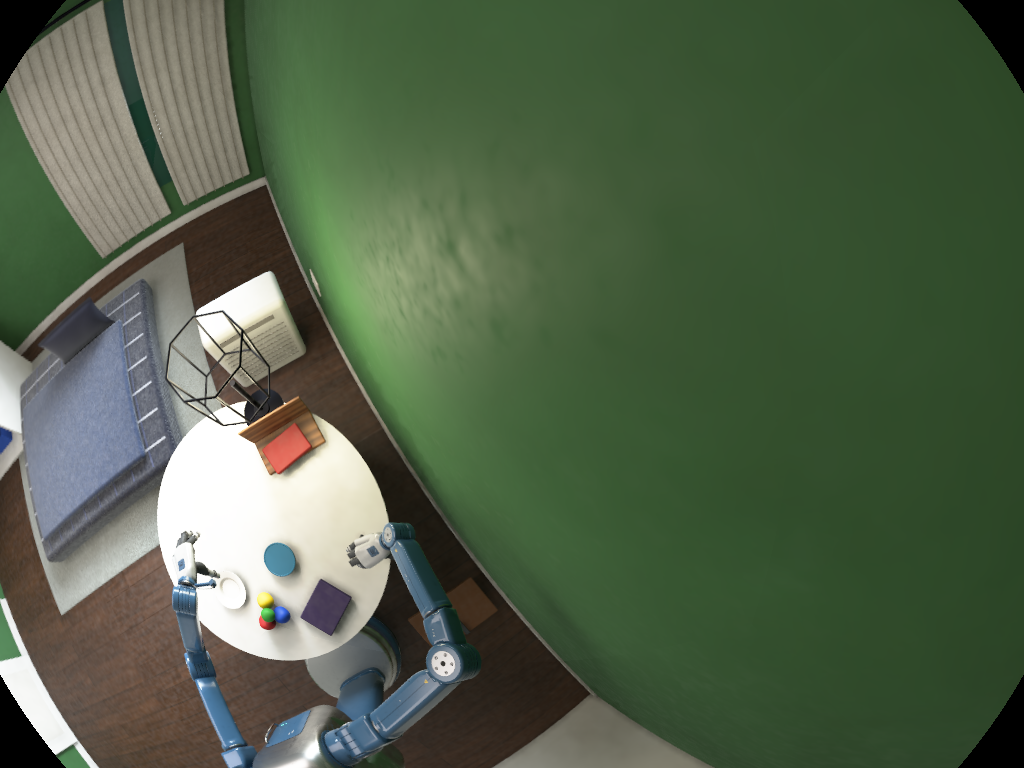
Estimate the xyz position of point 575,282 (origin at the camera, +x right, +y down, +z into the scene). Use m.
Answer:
(0.055, -0.088, 0.296)

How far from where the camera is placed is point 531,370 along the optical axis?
427 mm

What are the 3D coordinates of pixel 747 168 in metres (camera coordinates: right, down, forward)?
(0.128, -0.117, 0.138)

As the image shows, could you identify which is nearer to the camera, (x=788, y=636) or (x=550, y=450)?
(x=788, y=636)

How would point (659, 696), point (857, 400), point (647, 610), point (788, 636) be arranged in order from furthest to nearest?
point (659, 696) > point (647, 610) > point (788, 636) > point (857, 400)

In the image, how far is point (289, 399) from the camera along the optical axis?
2087mm

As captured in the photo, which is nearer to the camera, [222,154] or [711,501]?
[711,501]

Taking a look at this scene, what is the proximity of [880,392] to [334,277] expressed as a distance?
1517mm

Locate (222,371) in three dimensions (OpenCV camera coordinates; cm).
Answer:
(-208.8, -9.0, 196.4)

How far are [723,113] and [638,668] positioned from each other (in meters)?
1.144

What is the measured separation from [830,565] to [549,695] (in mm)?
2712

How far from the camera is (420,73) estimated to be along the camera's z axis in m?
0.286

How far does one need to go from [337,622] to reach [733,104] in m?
1.786

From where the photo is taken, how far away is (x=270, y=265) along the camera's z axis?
7.664 ft

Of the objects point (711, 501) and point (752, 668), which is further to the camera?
point (752, 668)

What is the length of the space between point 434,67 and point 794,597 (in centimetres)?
66.1

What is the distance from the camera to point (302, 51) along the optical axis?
49.9 centimetres

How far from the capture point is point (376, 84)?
0.359 m

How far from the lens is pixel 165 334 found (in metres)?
1.836

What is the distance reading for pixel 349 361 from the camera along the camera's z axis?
218.3 centimetres

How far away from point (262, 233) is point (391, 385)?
2.486 m

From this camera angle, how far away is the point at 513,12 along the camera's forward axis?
16.9 cm

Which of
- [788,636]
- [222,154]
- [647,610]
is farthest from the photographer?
[222,154]
